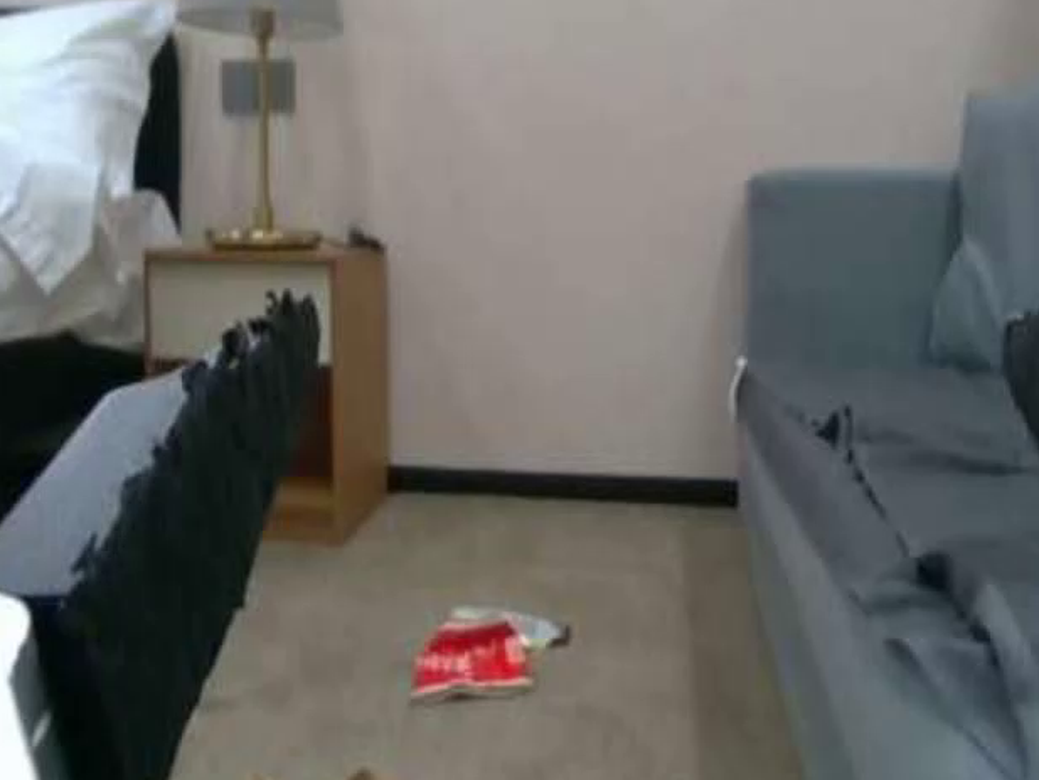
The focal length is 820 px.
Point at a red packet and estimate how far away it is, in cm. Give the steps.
Pixel: (470, 659)
Edges: (414, 664), (526, 655)
Apparent size = √((526 - 414)² + (664 - 655)²) = 112 px
Real size ≈ 16.2 cm
Depth = focal length · real size / apparent size = 820 · 16.2 / 112 = 118.6 cm
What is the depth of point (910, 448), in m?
0.86
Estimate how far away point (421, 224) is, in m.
1.95
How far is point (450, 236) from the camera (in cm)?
194.2
